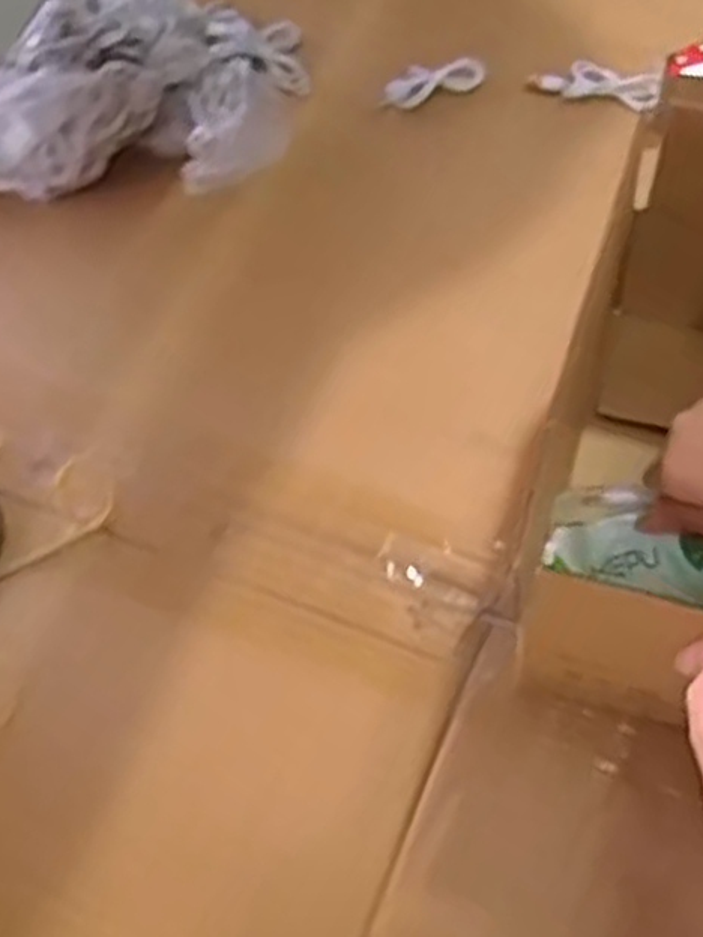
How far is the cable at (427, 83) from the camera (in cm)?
85.4
